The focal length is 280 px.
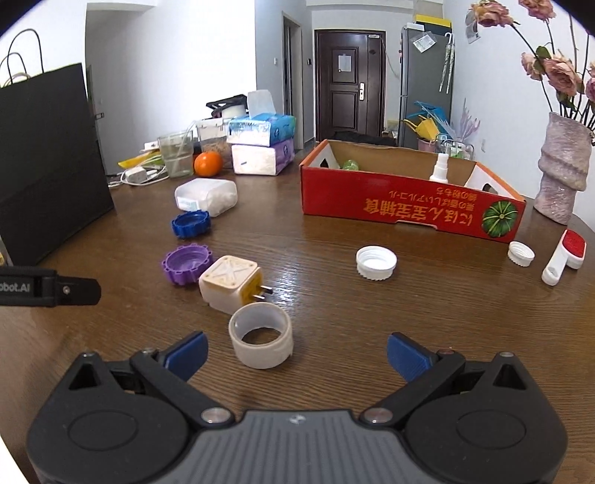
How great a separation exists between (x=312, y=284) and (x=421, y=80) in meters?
3.061

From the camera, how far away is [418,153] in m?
0.490

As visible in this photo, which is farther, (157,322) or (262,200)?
(262,200)

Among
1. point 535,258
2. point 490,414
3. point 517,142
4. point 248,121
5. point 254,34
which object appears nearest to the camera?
point 490,414

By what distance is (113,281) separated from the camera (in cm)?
27.4

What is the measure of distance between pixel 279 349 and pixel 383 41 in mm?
4945

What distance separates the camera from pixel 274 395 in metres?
0.172

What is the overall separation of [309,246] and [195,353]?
22.8 cm

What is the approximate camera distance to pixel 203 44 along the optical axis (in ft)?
6.901

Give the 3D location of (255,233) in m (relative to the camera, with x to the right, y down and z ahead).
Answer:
(-0.056, -0.046, 0.350)

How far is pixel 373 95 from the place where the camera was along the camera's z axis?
3805 mm

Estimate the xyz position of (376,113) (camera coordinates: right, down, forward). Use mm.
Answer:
(1296, -2588, 3976)

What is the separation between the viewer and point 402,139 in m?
2.681

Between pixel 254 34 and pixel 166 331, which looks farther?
pixel 254 34

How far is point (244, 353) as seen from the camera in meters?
0.183

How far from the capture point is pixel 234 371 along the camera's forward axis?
0.616ft

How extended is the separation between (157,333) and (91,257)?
0.217 metres

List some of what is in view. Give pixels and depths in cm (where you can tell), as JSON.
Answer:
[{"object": "spray bottle", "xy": [439, 168], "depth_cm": 34.3}, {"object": "red cardboard box", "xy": [409, 208], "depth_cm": 34.4}, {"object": "purple cap", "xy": [186, 263]}, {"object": "cream plug adapter", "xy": [231, 282], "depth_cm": 22.0}, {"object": "blue cap", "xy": [190, 223]}, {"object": "red-and-white brush", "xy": [565, 251]}]
